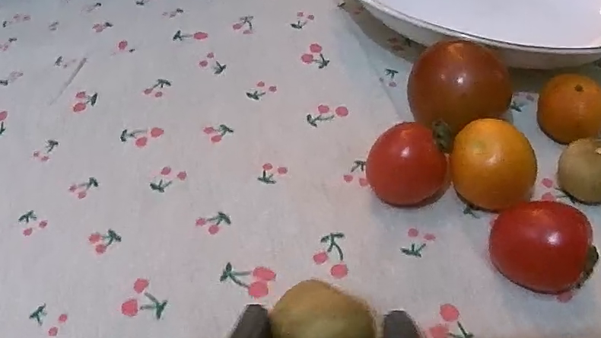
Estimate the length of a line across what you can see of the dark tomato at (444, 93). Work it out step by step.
Actual size ≈ 4.2 cm
Endpoints: (411, 114), (501, 60)
Apparent size = √((501 - 411)² + (114 - 60)²) = 105 px
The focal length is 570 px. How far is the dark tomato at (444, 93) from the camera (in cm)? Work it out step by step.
Distance = focal length · actual size / apparent size = 570 · 4.2 / 105 = 22.8 cm
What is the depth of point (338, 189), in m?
0.214
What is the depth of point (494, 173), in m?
0.190
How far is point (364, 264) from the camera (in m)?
0.190
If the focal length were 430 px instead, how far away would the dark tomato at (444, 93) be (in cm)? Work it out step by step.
Distance = focal length · actual size / apparent size = 430 · 4.2 / 105 = 17.2 cm
